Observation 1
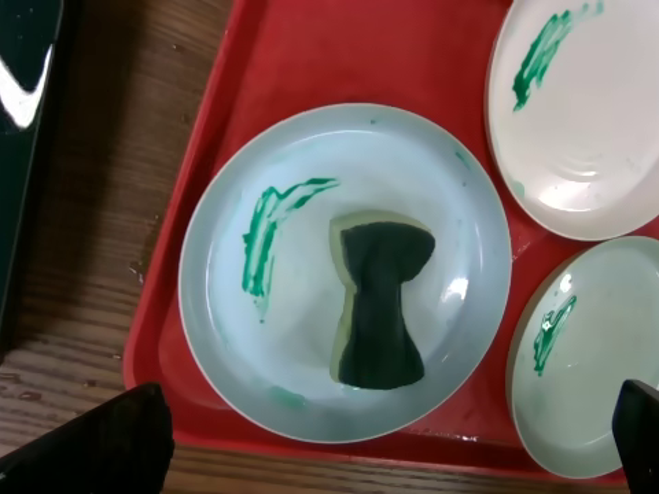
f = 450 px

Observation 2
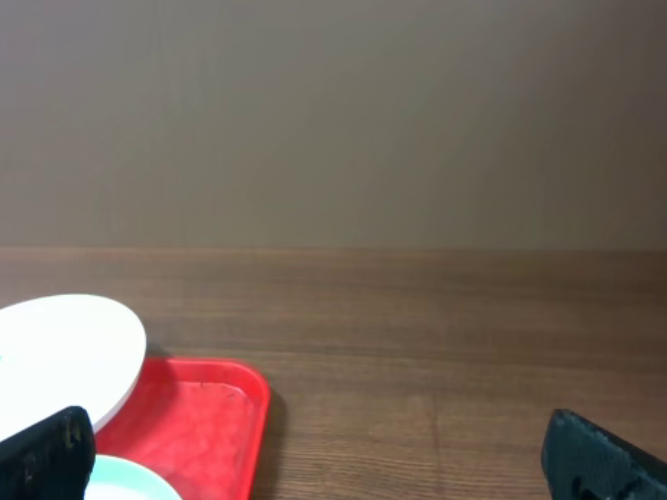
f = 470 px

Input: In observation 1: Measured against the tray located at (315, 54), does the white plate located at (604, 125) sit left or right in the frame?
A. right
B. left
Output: A
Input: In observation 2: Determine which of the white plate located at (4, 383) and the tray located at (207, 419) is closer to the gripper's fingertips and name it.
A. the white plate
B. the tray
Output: B
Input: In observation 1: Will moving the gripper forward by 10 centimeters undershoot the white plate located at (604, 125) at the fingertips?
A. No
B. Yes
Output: B
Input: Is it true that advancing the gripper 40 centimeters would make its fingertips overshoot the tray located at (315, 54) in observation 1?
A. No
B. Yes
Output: B
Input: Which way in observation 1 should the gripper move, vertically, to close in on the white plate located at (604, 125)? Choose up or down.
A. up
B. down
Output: A
